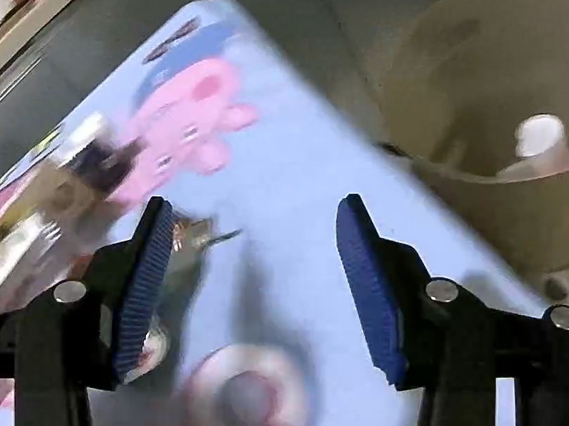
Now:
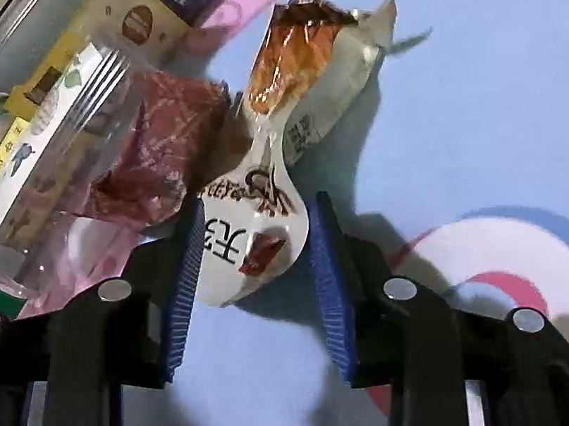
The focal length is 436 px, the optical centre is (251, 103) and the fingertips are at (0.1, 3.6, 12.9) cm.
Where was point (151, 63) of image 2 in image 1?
[73, 223]
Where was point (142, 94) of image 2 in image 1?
[67, 250]
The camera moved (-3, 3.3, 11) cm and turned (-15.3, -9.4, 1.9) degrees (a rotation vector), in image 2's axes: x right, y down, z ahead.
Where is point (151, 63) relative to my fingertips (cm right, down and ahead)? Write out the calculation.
Match in image 1: (73, 223)
Lens distortion: too large to triangulate
Depth ≈ 25.6 cm
Right of the camera = (x − centre x) × depth ÷ focal length = (151 − 251) × 25.6 ÷ 436 = -5.9 cm
Down from the camera = (y − centre y) × depth ÷ focal length = (63 − 103) × 25.6 ÷ 436 = -2.3 cm
Offset = (right, down, depth) − fingertips = (-5.9, -2.3, 25.6) − (0.1, 3.6, 12.9) = (-6.0, -5.9, 12.7) cm
Is that point where the fingertips would close? no
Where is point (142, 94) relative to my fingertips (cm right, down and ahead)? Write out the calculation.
Match in image 1: (67, 250)
Lens distortion: too large to triangulate
Depth ≈ 18.2 cm
Right of the camera ≈ -4.7 cm
Down from the camera ≈ -0.4 cm
Offset = (right, down, depth) − fingertips = (-4.7, -0.4, 18.2) − (0.1, 3.6, 12.9) = (-4.8, -4.0, 5.3) cm
Is that point where the fingertips would close? no
